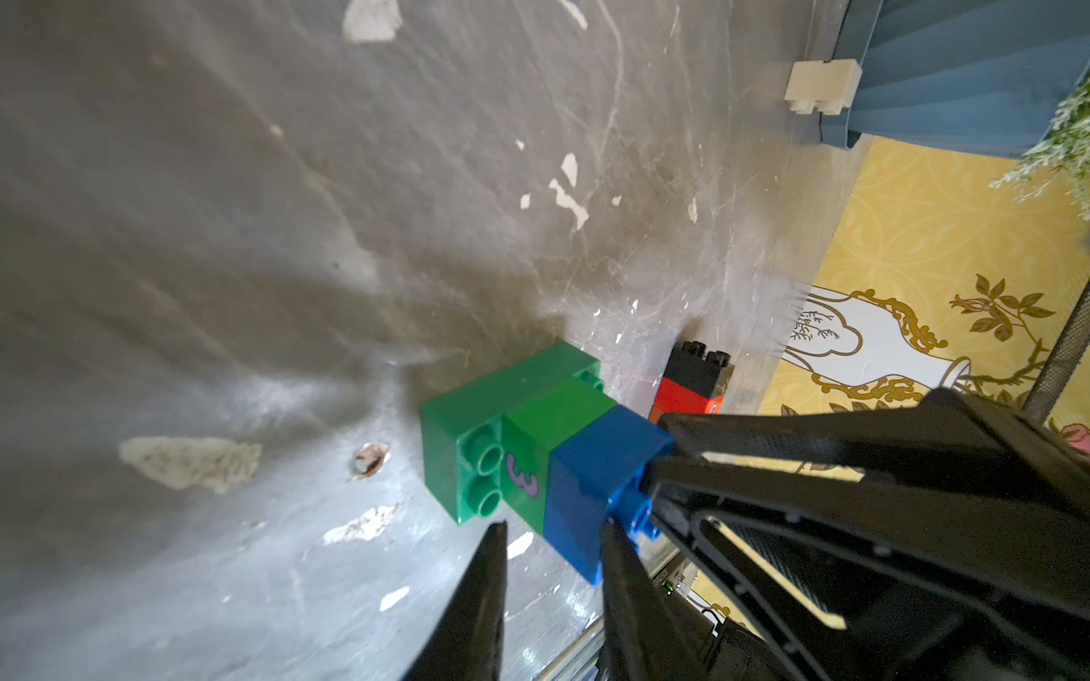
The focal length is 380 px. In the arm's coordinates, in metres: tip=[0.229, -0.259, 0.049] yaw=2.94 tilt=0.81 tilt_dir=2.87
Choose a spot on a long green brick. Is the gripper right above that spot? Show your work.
Long green brick: pixel (472, 424)
Going straight down, the gripper lands at: (477, 477)
Offset right in the picture ≈ 0.003 m
Offset up in the picture ≈ 0.015 m
Picture right, in the arm's axes = (cos(yaw), sin(yaw)) = (cos(2.94), sin(2.94)) = (-0.980, 0.200)
Picture up, in the arm's axes = (-sin(yaw), cos(yaw)) = (-0.200, -0.980)
Move = offset right * picture right + offset up * picture up = 0.003 * (-0.980, 0.200) + 0.015 * (-0.200, -0.980) = (-0.006, -0.014) m
Goal = tip + move = (0.229, -0.259) + (-0.006, -0.014) = (0.223, -0.273) m
Length of the move = sqrt((-0.006)^2 + (-0.014)^2) = 0.015 m
Lined up (within 0.02 m)? 0.015 < 0.02, so yes
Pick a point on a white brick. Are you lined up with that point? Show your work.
White brick: pixel (821, 86)
Going straight down, the gripper lands at: (477, 477)
Offset right in the picture ≈ 0.264 m
Offset up in the picture ≈ 0.096 m
Picture right, in the arm's axes = (cos(yaw), sin(yaw)) = (cos(2.94), sin(2.94)) = (-0.980, 0.200)
Picture up, in the arm's axes = (-sin(yaw), cos(yaw)) = (-0.200, -0.980)
Move = offset right * picture right + offset up * picture up = 0.264 * (-0.980, 0.200) + 0.096 * (-0.200, -0.980) = (-0.278, -0.041) m
Goal = tip + move = (0.229, -0.259) + (-0.278, -0.041) = (-0.049, -0.300) m
Length of the move = sqrt((-0.278)^2 + (-0.041)^2) = 0.281 m
Lined up (within 0.02 m)? 0.281 >= 0.02, so no
